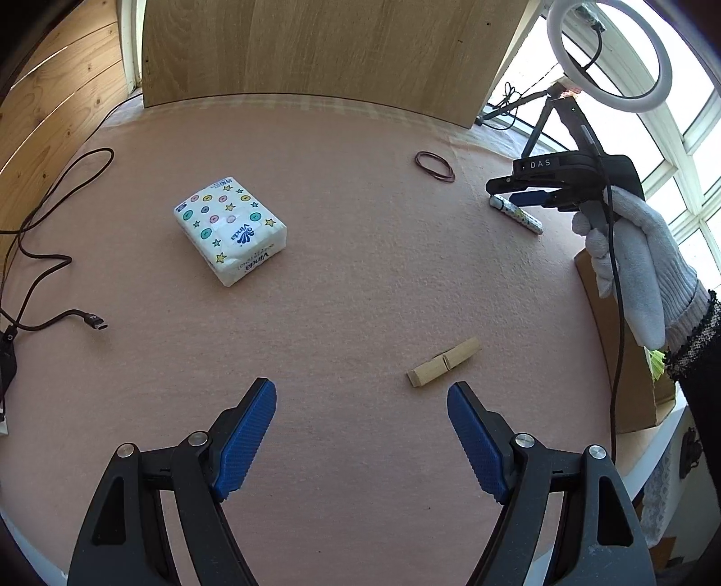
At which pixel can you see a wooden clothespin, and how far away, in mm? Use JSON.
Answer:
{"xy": [444, 363], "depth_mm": 177}

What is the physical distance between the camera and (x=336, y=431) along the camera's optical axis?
0.15 m

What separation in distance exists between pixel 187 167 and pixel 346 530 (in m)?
0.33

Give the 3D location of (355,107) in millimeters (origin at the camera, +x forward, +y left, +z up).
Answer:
(322, 9, 285)

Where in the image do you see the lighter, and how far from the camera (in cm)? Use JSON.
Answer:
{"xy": [518, 214], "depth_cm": 28.4}

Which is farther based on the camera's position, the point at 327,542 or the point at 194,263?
the point at 194,263

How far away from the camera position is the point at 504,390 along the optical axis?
7.56 inches

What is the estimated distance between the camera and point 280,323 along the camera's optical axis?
0.17 metres

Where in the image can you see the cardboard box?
(627, 361)

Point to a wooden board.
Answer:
(316, 50)

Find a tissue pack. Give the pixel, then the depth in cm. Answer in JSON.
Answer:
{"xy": [230, 235], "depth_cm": 15.7}

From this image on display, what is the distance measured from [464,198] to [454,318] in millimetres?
157

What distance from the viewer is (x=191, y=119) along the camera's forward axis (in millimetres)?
242

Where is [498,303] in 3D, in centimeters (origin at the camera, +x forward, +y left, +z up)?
(22.7, -12.2, 0.4)

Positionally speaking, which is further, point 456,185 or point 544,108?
point 544,108

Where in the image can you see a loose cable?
[90,322]

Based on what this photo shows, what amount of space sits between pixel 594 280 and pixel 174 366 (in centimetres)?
44.5

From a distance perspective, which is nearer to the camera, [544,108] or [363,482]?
[363,482]

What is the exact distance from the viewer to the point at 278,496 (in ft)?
0.42

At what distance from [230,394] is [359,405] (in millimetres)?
79

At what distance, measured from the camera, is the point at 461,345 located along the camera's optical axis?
186 millimetres

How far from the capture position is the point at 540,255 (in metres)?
0.28

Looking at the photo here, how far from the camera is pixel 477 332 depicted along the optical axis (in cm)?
20.8
